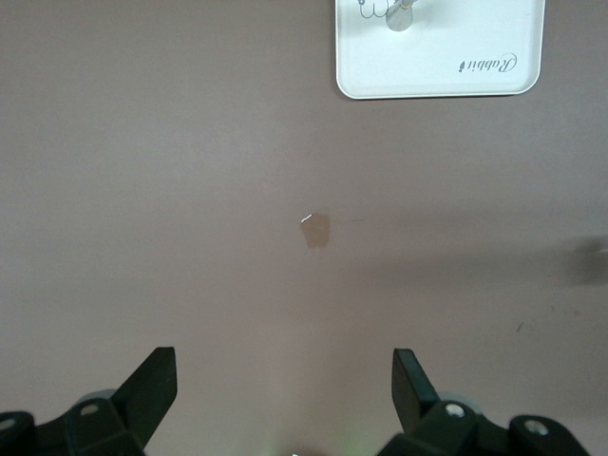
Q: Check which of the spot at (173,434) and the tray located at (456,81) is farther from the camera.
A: spot at (173,434)
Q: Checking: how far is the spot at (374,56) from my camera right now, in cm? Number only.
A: 56.7
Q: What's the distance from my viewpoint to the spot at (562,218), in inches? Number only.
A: 23.5
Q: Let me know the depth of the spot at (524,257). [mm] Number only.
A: 609
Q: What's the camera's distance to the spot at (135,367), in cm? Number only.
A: 67.3
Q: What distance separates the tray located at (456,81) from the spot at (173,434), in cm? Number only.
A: 79.6
